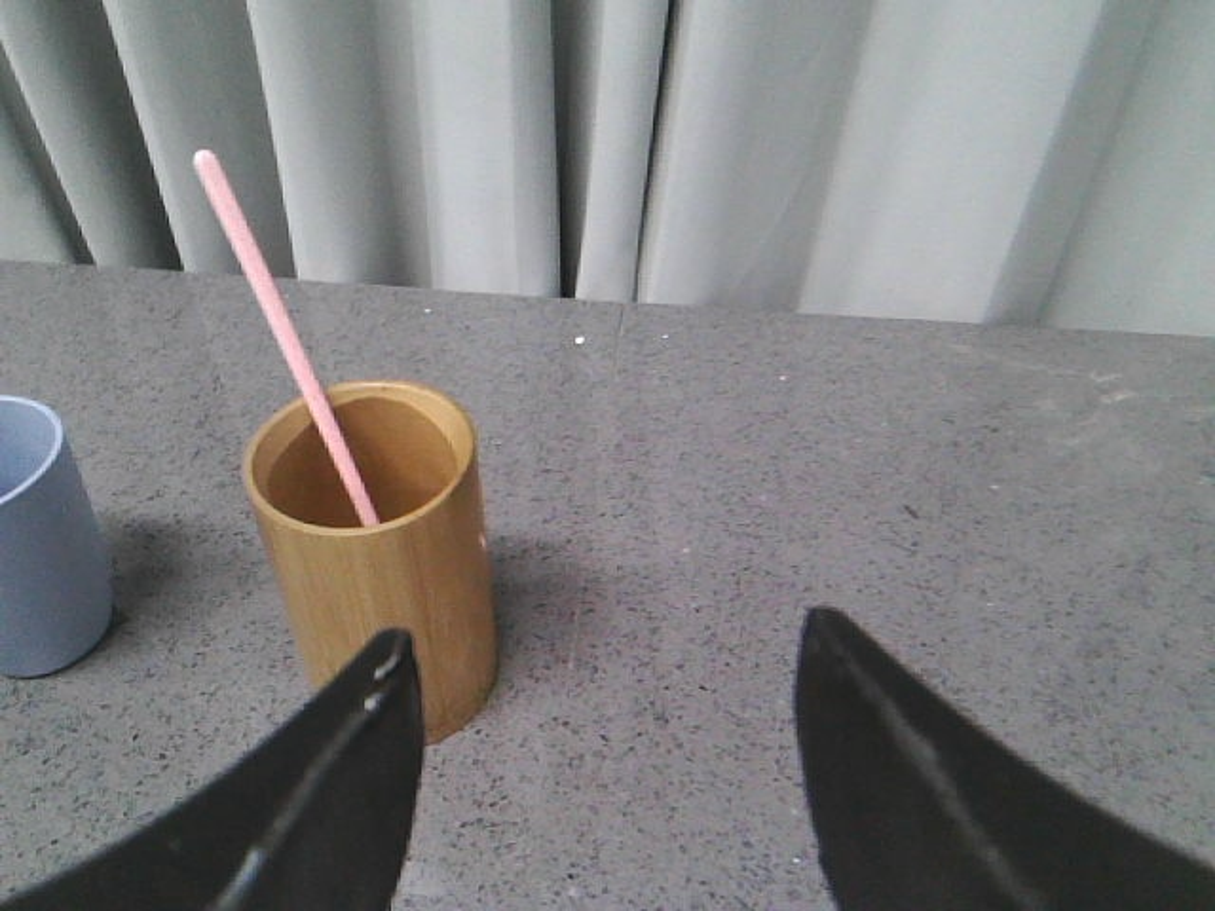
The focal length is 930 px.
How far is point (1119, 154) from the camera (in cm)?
58.8
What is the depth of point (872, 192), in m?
0.618
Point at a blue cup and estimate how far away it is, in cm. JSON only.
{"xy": [57, 589], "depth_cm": 37.5}
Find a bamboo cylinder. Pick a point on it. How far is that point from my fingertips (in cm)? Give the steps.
Where the fingertips would meet: pixel (625, 690), depth ≈ 11.7 cm
Bamboo cylinder: pixel (411, 570), depth ≈ 31.2 cm
Ahead = object depth − fingertip depth = 31.2 − 11.7 = 19.5 cm
Right of the fingertips ≈ -6.7 cm
Down from the fingertips ≈ 1.4 cm
Distance = √(ahead² + right² + down²) = √(19.5² + (-6.7)² + 1.4²) = 20.7 cm
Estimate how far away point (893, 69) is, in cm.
56.8
